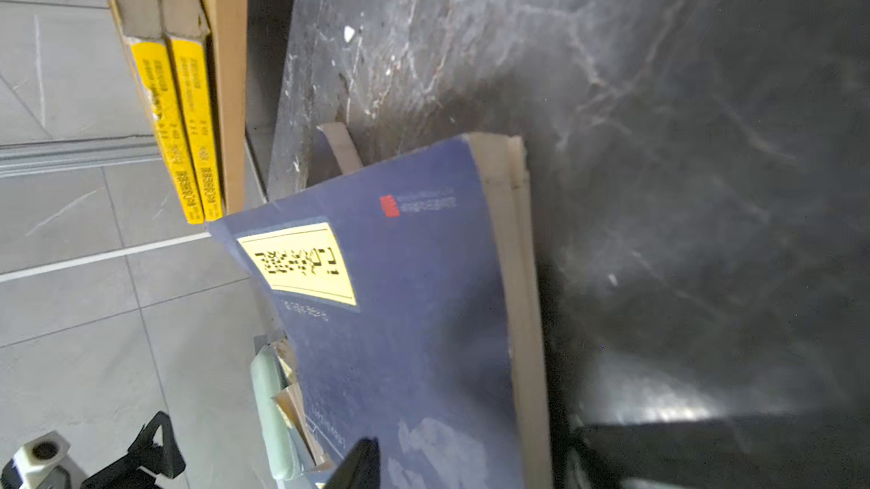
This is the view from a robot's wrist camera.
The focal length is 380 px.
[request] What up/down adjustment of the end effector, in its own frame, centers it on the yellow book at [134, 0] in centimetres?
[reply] up by 9.8cm
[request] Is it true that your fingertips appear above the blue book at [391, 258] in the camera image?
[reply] no
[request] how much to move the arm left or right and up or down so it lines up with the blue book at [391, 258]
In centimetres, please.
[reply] left by 2.1cm, then up by 3.5cm
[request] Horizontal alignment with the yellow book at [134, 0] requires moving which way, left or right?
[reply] left
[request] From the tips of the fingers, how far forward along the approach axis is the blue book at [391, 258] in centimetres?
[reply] 3.1cm
